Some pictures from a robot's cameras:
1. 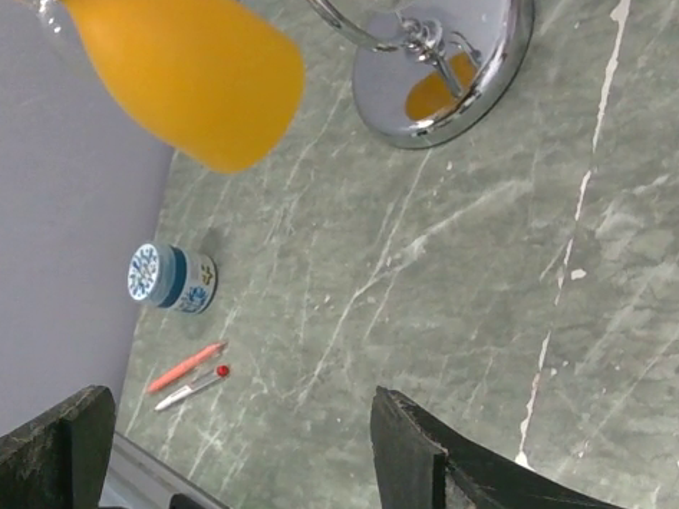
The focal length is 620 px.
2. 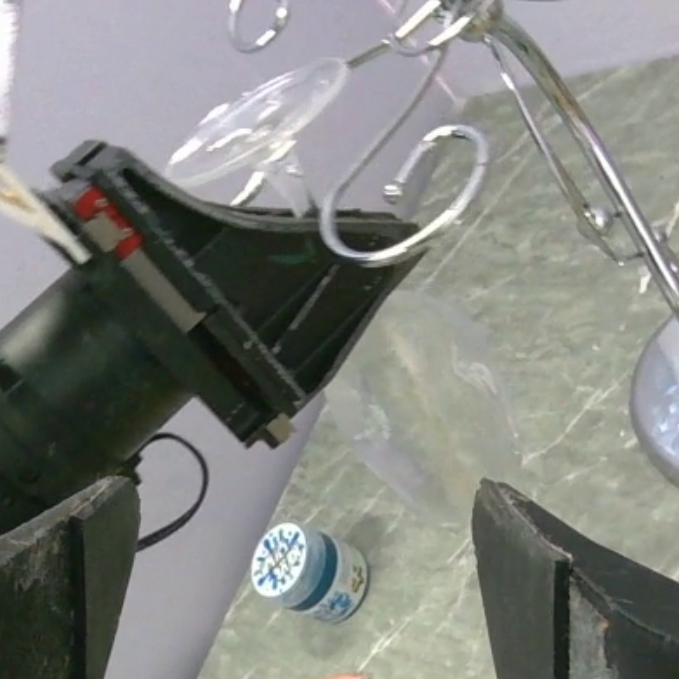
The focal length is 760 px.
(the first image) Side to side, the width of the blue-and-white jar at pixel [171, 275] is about 0.062 meters.
